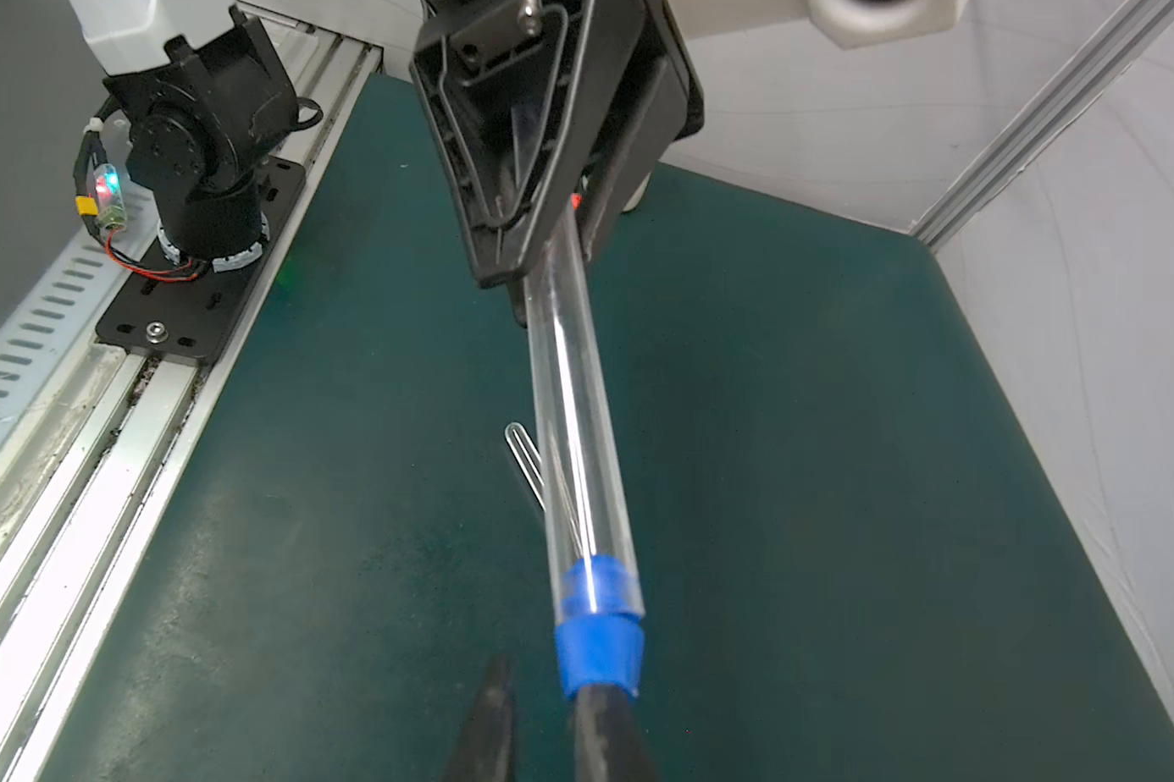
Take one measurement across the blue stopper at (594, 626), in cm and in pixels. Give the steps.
Physical size ~ 1.4 cm
Opposite edges: (555, 628), (639, 625)
Apparent size = sqrt((639 - 555)**2 + (628 - 625)**2) = 84 px
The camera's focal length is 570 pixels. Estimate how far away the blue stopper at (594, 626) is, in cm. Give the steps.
Depth = focal length * physical size / apparent size = 570 * 1.4 / 84 = 9.5 cm
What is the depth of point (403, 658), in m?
0.31
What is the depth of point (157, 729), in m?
0.27
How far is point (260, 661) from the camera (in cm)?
29.2
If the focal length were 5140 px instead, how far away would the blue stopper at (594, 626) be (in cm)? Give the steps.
Depth = focal length * physical size / apparent size = 5140 * 1.4 / 84 = 85.7 cm
